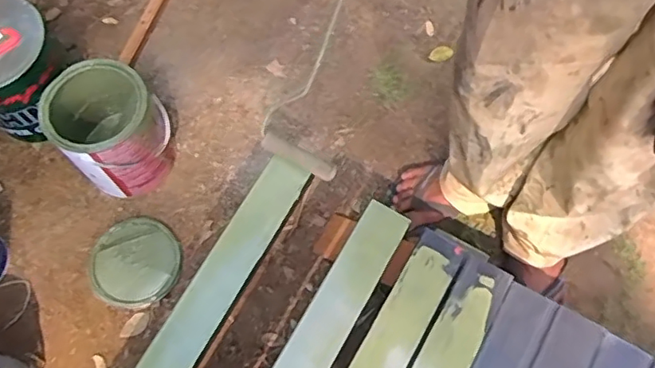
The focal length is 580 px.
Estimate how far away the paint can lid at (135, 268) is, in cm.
100.5
